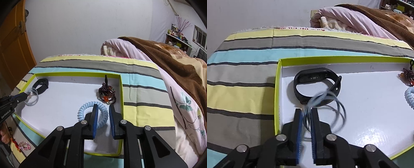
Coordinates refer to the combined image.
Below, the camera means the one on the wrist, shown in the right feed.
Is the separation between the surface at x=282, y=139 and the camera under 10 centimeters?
Yes
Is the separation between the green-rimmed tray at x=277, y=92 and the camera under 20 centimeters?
Yes
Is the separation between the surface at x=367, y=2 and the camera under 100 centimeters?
No
